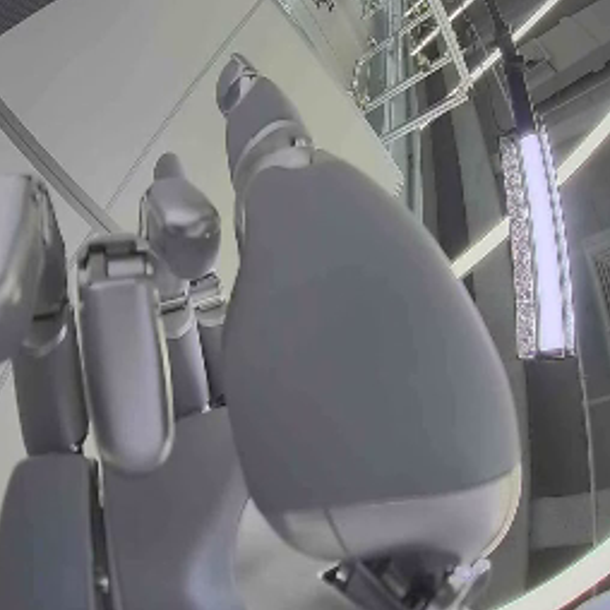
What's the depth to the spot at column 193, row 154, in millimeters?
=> Approximately 1003 mm
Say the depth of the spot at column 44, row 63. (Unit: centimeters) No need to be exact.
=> Approximately 62 cm
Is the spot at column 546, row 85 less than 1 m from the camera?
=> No
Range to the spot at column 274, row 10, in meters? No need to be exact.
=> Approximately 1.06 m
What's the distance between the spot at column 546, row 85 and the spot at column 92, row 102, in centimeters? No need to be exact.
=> Approximately 339 cm
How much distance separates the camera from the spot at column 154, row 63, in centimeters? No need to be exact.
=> Approximately 85 cm
